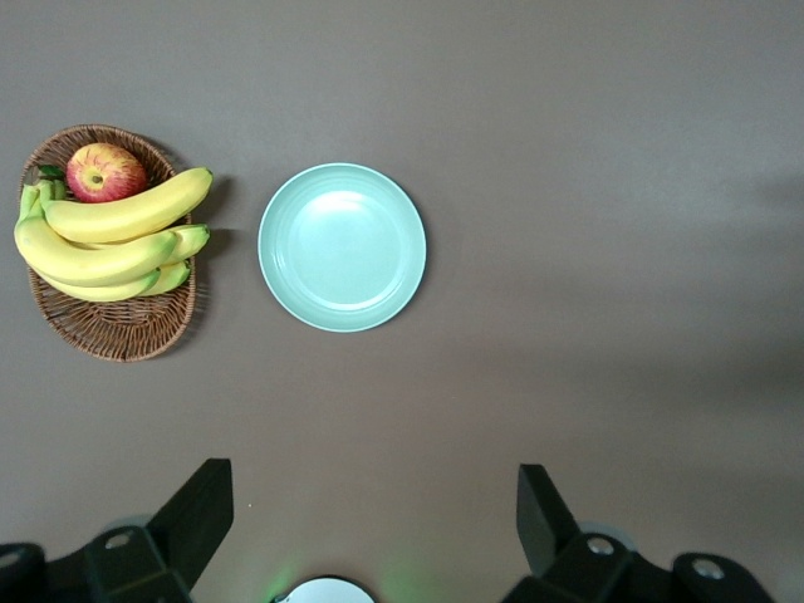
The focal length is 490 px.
**Horizontal centring check: should the brown wicker basket located at (135, 329) move left or right, with the camera held still?**
Right

**With an aperture of 0.13 m, is the gripper too narrow for the plate located at (342, 248)? Yes or no?**
Yes

**For a robot that picked up the plate located at (342, 248), which way would it carry it to reach the brown wicker basket located at (135, 329), left or right in the frame?**
Left

